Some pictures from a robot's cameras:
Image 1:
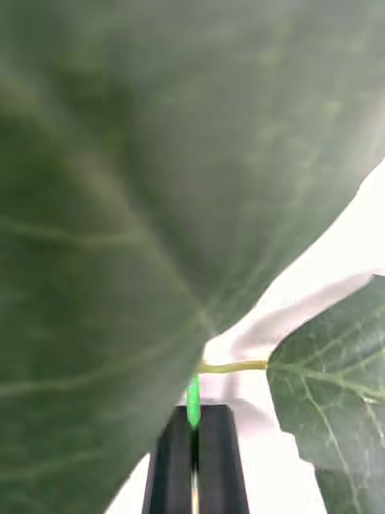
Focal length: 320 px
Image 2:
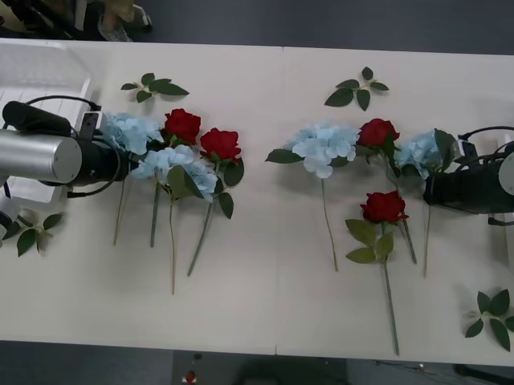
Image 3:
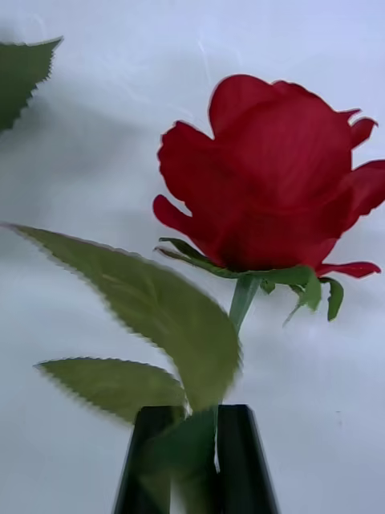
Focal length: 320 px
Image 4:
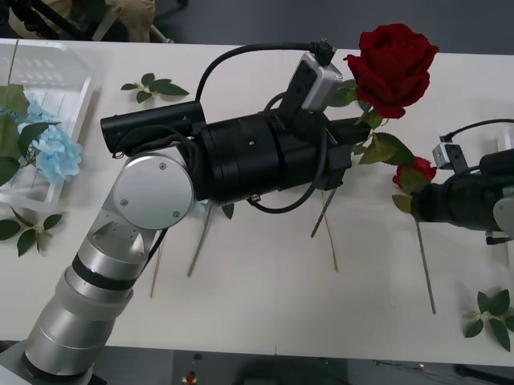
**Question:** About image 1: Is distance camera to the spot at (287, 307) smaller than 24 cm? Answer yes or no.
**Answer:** yes

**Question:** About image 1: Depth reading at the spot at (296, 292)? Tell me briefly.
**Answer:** About 9.7 cm.

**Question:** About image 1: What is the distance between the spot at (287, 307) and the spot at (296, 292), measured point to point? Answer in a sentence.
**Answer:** I get 0.6 cm.

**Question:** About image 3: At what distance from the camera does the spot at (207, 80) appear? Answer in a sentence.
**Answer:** That's 15.6 cm.

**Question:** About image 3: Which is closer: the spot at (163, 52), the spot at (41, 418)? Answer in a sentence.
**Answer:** That would be the spot at (163, 52).

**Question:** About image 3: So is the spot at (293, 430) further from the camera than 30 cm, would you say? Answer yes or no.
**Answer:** no

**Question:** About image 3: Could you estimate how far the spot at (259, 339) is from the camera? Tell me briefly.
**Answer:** Roughly 16.5 cm from the viewpoint.

